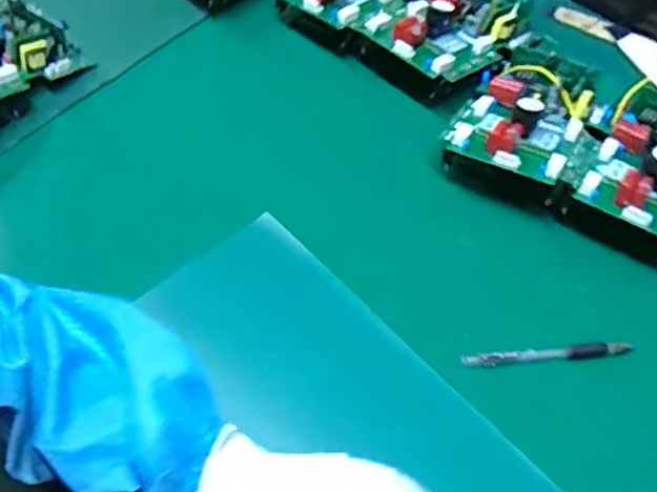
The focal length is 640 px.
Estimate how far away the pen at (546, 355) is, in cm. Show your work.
Opposite edges: (462, 364), (632, 347)
True size across the view ≈ 12.9 cm
Size in the image = √((632 − 462)² + (364 − 347)²) = 171 px
Depth = focal length × true size / size in the image = 640 × 12.9 / 171 = 48.3 cm
